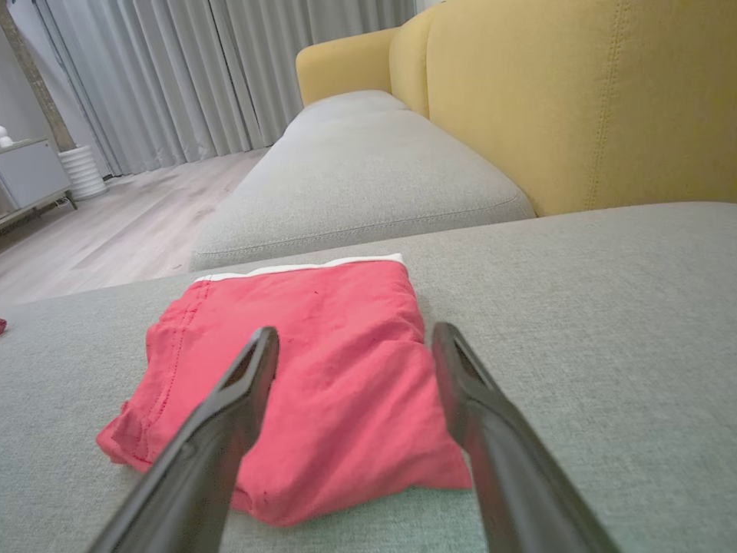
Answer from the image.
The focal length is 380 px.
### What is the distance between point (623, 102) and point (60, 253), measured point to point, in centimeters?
225.1

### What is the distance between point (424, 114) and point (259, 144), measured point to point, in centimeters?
234.8

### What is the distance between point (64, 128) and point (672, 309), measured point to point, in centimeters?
363.6

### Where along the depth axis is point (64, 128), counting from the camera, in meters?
2.716

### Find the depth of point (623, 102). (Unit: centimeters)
46.4

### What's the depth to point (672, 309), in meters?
0.239

